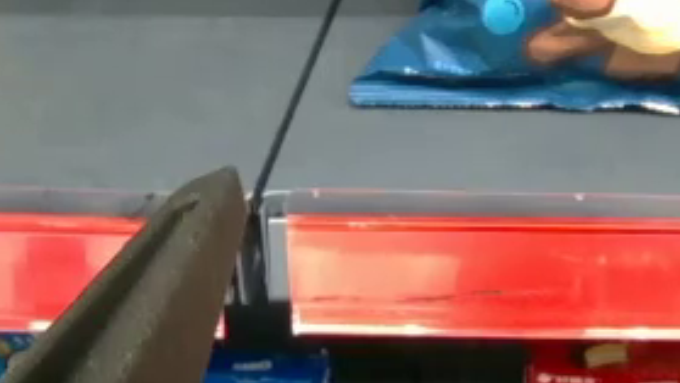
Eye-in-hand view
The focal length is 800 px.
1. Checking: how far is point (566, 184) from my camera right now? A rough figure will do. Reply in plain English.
That's 270 mm.
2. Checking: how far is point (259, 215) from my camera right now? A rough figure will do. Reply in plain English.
That's 288 mm.
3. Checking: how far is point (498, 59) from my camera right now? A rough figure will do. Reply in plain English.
That's 312 mm.
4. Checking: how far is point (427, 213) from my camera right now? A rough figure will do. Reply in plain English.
That's 278 mm.
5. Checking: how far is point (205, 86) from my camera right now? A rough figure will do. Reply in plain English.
That's 354 mm.
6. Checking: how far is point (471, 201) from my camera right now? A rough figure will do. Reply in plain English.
That's 273 mm.
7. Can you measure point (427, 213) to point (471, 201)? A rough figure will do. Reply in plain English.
16 mm or so.
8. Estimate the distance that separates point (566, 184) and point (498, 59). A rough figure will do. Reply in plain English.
The distance is about 66 mm.
